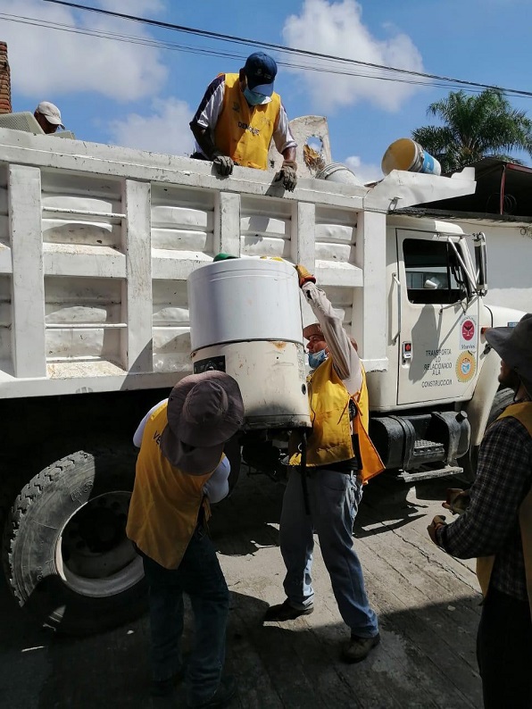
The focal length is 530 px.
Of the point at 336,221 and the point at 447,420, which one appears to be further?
the point at 447,420

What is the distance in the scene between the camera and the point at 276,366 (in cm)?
258

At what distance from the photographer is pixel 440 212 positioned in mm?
4246

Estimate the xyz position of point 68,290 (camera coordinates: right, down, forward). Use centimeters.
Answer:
(-103, -33, 276)

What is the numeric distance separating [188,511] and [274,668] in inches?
42.4

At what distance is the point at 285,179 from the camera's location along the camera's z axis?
317cm

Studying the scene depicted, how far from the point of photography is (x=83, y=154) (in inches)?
105

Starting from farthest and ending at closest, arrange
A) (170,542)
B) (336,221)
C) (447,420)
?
(447,420), (336,221), (170,542)

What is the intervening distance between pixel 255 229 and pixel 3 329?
1.51m

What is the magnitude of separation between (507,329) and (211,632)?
173cm

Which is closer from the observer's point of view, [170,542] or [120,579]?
[170,542]

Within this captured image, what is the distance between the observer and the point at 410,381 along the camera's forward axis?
4.13 metres

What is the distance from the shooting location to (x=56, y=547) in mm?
2766

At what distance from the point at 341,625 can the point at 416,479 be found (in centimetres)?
143

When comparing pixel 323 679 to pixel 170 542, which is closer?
pixel 170 542

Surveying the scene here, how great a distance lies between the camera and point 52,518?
8.94 feet

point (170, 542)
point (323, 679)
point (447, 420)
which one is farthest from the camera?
point (447, 420)

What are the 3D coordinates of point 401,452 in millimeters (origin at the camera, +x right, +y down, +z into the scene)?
(1016, 735, 3994)

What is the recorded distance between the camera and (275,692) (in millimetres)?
2449

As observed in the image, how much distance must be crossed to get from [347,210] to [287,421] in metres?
1.70

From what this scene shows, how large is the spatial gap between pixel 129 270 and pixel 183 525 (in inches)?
54.8

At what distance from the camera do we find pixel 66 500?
275 centimetres

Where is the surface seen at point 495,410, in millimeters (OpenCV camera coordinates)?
(1987, 482, 4594)
